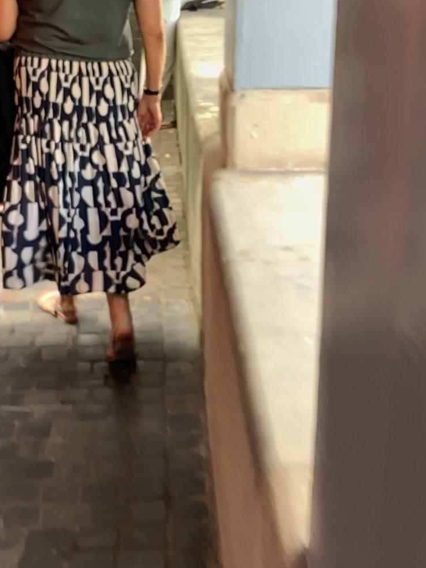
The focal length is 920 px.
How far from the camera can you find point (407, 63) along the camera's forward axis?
0.62 meters

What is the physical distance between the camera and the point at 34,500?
230cm

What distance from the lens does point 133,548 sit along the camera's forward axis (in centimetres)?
216

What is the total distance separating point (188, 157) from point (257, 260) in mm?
1732

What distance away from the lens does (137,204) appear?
2.81 metres

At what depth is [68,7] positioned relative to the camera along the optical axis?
8.46ft

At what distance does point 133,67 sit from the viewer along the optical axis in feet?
9.17

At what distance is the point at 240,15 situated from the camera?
2.43 metres

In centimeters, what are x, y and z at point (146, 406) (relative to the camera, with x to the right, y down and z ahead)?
(-20, 36, 273)

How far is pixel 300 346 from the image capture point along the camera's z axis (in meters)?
1.49

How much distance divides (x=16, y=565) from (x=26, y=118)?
1.30 meters

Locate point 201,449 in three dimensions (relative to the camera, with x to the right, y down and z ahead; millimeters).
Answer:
(-31, 442, 2504)

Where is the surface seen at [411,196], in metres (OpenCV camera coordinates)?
(0.14, -0.06, 0.63)

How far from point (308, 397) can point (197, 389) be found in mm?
1569

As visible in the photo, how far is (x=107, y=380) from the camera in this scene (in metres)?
2.85
